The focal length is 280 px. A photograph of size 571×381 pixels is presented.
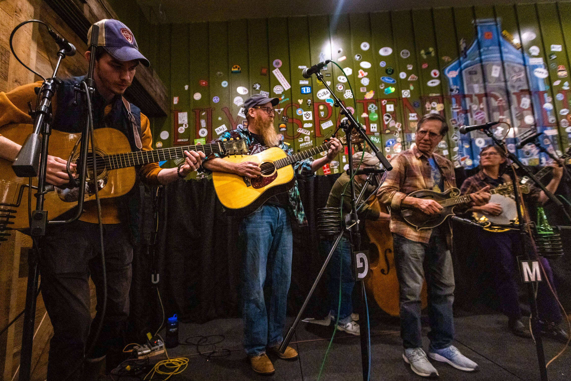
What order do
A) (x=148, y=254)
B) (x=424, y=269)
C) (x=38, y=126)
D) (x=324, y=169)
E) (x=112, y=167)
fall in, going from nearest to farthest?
1. (x=38, y=126)
2. (x=112, y=167)
3. (x=424, y=269)
4. (x=148, y=254)
5. (x=324, y=169)

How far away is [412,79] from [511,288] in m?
3.22

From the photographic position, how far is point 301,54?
4652mm

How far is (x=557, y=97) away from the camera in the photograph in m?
4.52

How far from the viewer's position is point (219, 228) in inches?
135

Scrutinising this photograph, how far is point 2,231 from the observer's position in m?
1.15

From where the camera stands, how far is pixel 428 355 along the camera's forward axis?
2253mm

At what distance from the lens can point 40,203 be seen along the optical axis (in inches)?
39.2

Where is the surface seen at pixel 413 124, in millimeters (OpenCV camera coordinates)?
(1958, -1000, 4466)

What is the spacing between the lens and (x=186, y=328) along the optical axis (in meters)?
3.04

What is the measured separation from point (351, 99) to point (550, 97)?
9.86 feet

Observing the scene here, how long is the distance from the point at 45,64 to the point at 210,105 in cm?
249

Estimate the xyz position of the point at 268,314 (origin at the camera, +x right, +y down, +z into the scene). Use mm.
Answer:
(-141, 1014, 2299)

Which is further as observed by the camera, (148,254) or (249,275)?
(148,254)

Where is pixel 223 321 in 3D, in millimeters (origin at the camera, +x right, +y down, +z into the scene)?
(-718, 1504, 3200)

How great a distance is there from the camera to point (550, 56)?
4.66 metres

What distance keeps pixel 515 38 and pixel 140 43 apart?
584 cm

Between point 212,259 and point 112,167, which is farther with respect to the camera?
point 212,259

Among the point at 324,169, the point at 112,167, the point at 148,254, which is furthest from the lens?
the point at 324,169

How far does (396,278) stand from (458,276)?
964 mm

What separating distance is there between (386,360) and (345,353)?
12.3 inches

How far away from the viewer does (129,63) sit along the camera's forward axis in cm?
156
